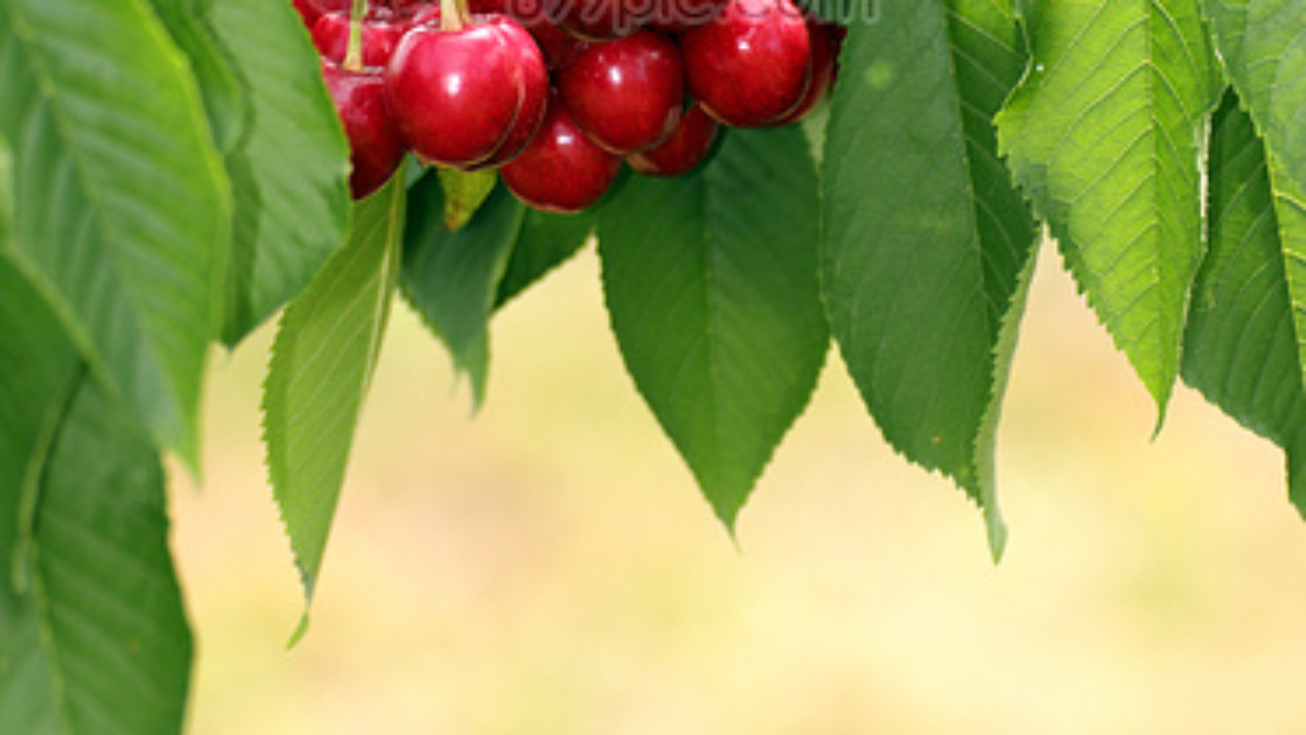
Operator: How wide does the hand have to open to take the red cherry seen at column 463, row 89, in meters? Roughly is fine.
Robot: 0.02 m
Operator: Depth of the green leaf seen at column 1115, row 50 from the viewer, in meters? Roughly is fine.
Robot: 0.49 m
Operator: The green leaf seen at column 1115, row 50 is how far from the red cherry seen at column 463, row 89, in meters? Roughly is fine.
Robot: 0.09 m
